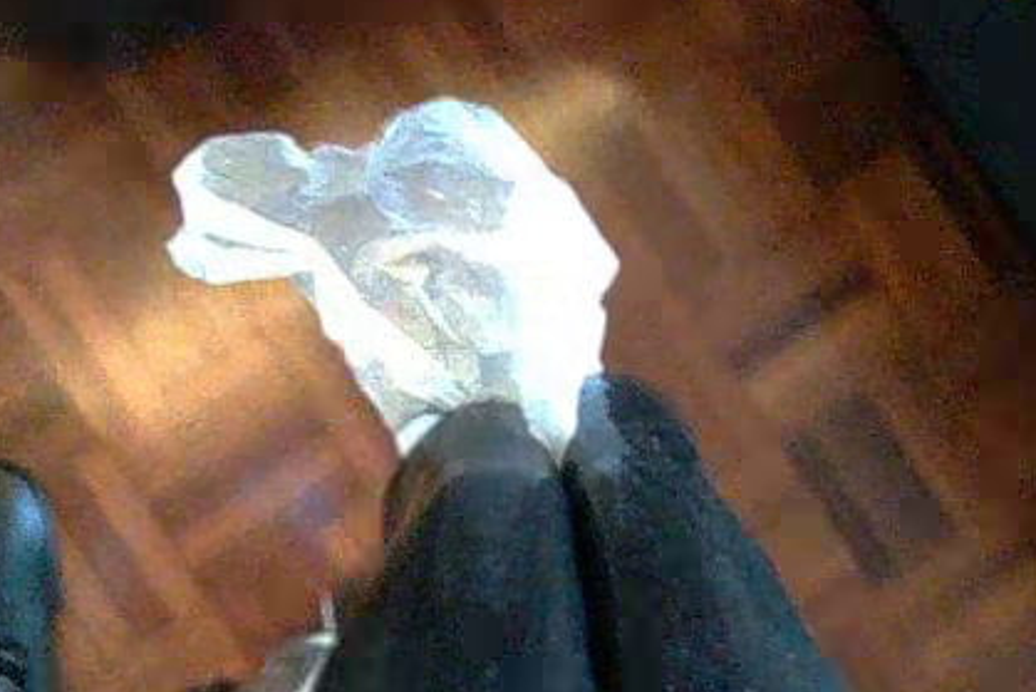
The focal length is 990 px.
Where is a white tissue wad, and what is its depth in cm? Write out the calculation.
Location: (449, 261)
Edge pixels: (340, 346), (514, 130)
Apparent span = sqrt((514 - 340)**2 + (346 - 130)**2) = 277 px
Physical span ~ 3.1 cm
Distance from the camera = focal length * physical span / apparent span = 990 * 3.1 / 277 = 11.1 cm
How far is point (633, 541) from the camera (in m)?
0.065
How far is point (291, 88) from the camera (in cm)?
63.3
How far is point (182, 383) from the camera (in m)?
0.617
